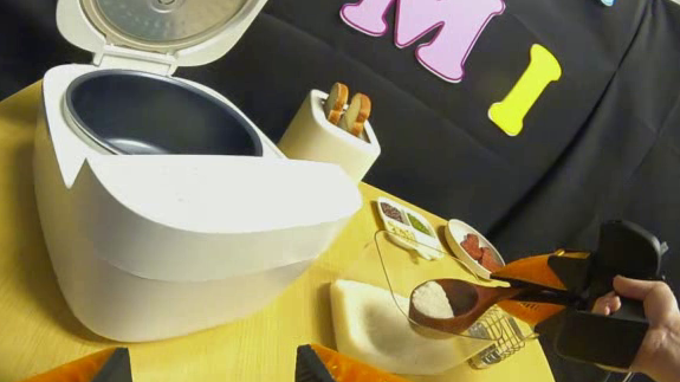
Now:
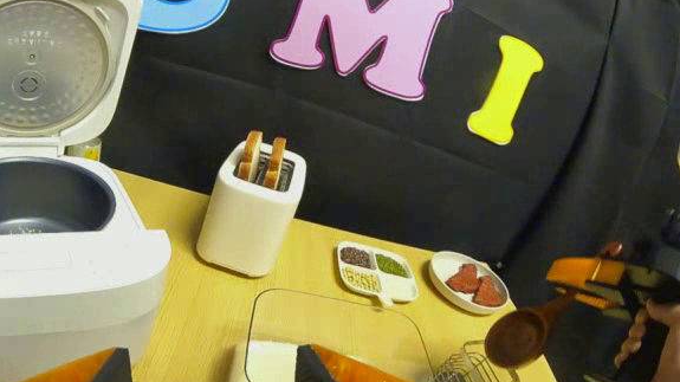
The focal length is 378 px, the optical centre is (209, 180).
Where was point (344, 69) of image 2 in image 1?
[401, 42]
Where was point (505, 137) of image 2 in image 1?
[515, 130]
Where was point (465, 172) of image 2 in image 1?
[476, 153]
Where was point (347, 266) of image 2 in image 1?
[388, 219]
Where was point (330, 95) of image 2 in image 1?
[384, 62]
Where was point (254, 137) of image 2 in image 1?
[340, 89]
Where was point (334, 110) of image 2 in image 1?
[383, 77]
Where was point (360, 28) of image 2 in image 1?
[423, 10]
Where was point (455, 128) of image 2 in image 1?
[478, 113]
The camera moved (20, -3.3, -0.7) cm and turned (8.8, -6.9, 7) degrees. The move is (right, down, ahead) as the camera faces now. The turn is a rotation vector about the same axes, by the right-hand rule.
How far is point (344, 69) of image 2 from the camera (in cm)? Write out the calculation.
Match in image 1: (401, 42)
Lens distortion: too large to triangulate
Estimated depth ≈ 72.0 cm
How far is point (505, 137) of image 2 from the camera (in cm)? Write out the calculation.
Match in image 1: (515, 130)
Lens distortion: too large to triangulate
Estimated depth ≈ 71.5 cm
